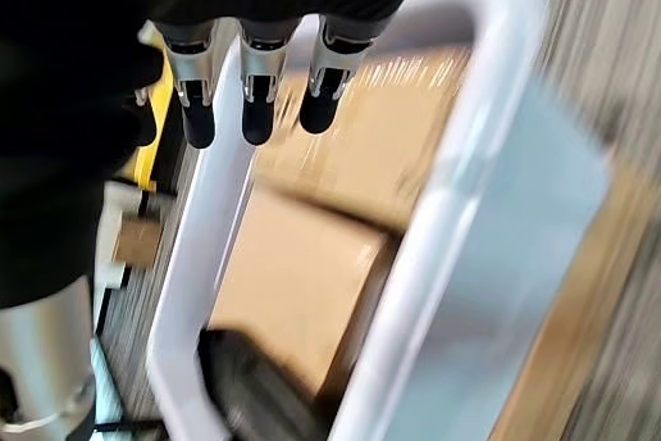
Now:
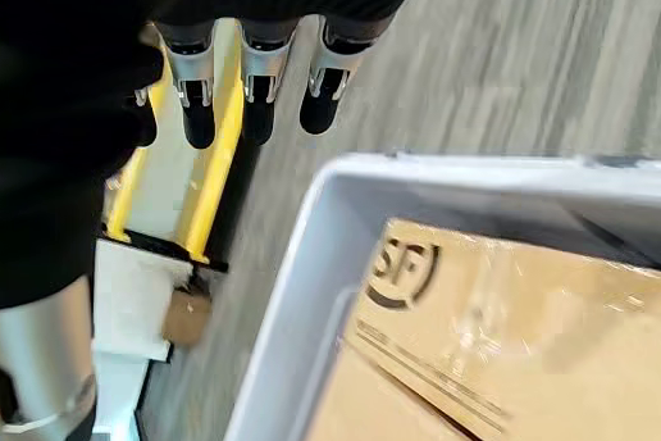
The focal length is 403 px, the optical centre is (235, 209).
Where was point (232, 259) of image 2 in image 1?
[180, 186]
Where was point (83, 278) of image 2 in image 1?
on the gripper
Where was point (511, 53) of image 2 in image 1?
out of view
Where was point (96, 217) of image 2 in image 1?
on the gripper
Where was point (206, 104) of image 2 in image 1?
on the gripper
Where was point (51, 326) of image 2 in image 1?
on the gripper
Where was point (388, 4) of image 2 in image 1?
on the gripper
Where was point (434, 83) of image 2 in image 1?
out of view
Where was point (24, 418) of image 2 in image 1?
on the gripper
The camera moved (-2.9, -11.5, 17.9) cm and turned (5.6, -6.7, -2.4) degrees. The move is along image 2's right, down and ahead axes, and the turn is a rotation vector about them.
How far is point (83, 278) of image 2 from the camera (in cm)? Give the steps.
Same point in image 1: it moves with the camera, so can't triangulate
Estimated depth ≈ 7.0 cm
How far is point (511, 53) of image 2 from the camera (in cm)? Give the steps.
Same point in image 1: out of view, so can't triangulate
Estimated depth ≈ 78.8 cm
